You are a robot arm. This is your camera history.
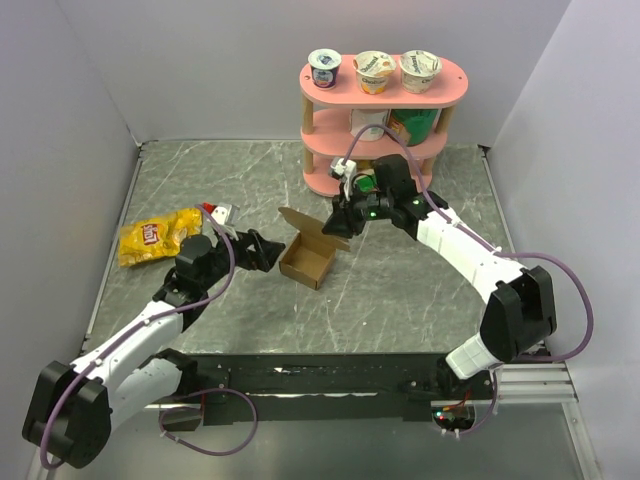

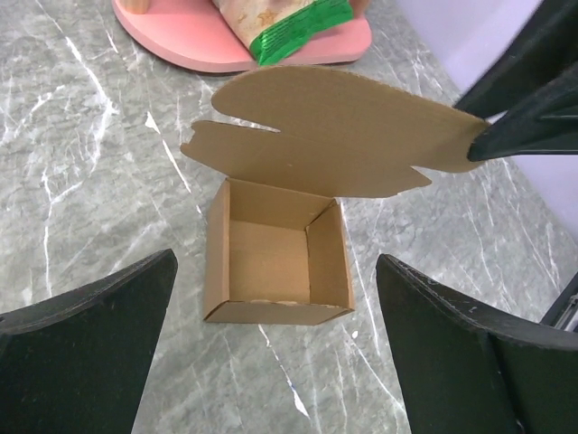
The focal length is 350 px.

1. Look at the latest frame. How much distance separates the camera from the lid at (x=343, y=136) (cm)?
20.8 centimeters
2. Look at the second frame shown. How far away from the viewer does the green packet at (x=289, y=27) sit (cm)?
41.2 centimeters
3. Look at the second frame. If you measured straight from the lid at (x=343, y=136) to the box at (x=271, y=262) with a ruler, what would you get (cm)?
17.2 centimeters
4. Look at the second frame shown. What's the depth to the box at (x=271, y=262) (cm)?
34.6 centimeters
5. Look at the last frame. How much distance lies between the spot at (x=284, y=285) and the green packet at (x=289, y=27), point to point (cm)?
29.7 centimeters
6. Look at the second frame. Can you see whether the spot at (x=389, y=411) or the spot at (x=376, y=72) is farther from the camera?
the spot at (x=376, y=72)
